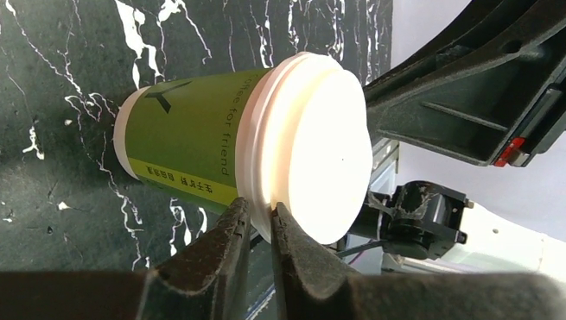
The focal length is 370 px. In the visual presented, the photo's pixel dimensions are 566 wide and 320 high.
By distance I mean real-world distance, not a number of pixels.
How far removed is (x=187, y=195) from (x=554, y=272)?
1.363 feet

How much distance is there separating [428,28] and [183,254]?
0.673 m

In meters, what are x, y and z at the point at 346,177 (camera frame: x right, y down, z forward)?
(0.029, 0.008, 0.173)

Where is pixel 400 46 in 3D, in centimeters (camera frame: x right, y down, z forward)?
(21.0, -20.4, 68.0)

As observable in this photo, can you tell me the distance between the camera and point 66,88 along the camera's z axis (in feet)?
0.588

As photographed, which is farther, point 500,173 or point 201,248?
point 500,173

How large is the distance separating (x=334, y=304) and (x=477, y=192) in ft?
2.496

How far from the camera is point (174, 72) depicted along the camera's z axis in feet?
0.784

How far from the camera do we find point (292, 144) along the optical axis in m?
0.142

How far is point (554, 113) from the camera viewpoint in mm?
200

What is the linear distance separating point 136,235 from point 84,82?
96 millimetres

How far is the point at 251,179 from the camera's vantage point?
142 mm

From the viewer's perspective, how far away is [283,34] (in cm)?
34.7

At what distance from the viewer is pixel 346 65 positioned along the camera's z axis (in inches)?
19.28

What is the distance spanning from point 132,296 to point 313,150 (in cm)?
12.3

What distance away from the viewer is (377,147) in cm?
65.1

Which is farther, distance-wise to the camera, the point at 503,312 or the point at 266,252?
the point at 266,252

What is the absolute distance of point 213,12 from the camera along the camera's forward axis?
26.3cm

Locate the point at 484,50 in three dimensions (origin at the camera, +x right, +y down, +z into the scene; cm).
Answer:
(9.9, -5.4, 18.9)

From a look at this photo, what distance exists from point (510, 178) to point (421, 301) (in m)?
0.748

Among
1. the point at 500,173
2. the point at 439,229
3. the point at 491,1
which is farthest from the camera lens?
the point at 500,173

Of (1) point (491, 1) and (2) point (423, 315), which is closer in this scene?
(2) point (423, 315)

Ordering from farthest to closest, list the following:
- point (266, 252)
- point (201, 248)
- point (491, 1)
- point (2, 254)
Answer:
point (266, 252) → point (491, 1) → point (2, 254) → point (201, 248)
